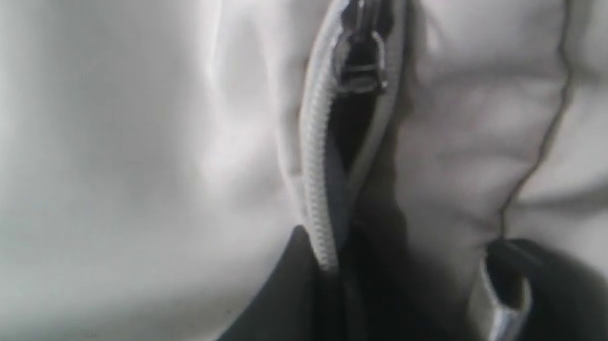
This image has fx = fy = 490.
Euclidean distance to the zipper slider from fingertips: 6.3 cm
